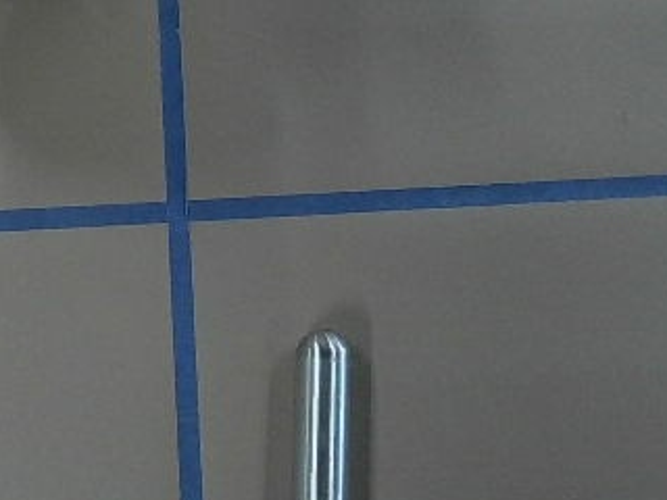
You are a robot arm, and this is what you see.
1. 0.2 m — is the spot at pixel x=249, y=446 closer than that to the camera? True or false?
false
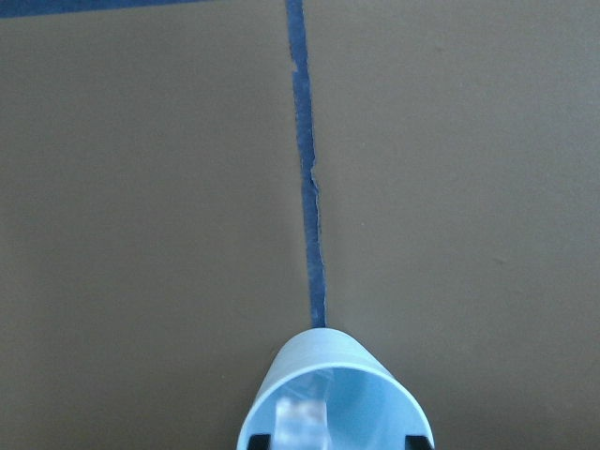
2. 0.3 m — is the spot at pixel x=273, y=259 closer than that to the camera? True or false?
true
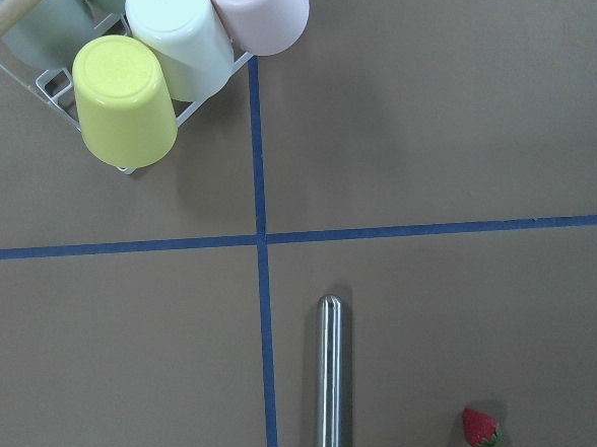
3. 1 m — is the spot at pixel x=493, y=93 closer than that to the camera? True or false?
true
